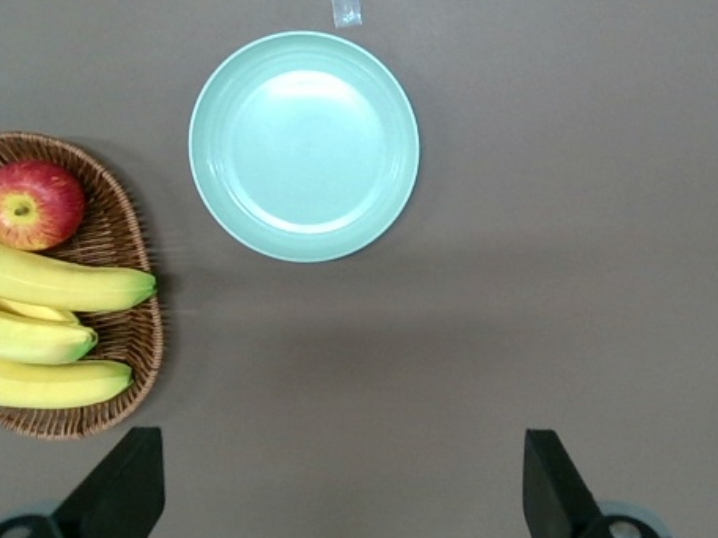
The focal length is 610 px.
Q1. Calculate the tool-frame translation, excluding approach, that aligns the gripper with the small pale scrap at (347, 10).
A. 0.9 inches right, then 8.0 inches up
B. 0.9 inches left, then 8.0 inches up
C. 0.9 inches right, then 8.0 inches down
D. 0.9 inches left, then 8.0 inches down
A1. B. 0.9 inches left, then 8.0 inches up

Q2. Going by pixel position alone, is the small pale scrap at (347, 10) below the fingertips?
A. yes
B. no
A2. B. no

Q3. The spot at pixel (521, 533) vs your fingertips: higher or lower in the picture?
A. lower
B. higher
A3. A. lower

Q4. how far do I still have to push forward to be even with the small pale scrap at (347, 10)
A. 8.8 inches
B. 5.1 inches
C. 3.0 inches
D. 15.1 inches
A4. D. 15.1 inches

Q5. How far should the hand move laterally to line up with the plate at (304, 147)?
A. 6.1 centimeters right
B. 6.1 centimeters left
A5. B. 6.1 centimeters left

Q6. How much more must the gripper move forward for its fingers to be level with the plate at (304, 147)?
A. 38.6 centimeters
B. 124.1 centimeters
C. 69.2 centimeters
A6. A. 38.6 centimeters

